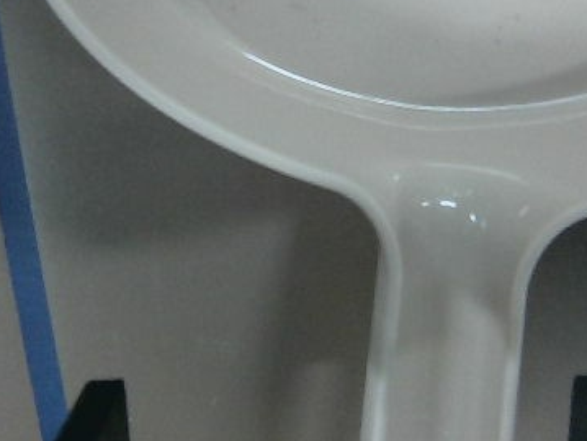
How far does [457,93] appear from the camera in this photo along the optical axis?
21.5cm

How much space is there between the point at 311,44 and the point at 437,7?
3.6cm

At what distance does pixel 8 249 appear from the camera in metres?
0.23

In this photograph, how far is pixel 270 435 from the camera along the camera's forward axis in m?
0.24

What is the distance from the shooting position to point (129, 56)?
180mm

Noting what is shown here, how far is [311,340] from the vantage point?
235 millimetres

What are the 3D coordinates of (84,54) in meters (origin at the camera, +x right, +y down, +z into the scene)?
(-0.059, -0.047, 0.216)

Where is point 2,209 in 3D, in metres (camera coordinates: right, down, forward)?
(-0.086, -0.003, 0.227)

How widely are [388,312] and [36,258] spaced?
4.42 inches

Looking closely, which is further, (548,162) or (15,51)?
(15,51)

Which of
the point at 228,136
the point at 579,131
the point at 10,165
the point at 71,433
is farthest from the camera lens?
the point at 10,165

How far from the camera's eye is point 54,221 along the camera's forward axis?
0.23 m

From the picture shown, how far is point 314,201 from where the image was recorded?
22.5cm

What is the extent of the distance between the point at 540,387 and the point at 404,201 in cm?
9.7

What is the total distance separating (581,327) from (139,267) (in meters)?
0.14

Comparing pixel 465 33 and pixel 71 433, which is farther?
pixel 465 33

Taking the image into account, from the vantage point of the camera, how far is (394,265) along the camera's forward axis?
0.575 feet

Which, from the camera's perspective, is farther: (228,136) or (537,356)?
(537,356)

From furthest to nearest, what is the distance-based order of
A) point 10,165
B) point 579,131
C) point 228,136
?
point 10,165 > point 579,131 > point 228,136

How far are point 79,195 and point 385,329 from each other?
101 millimetres

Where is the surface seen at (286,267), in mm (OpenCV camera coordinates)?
(-2, 14, 229)

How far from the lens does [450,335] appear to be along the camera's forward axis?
178 millimetres
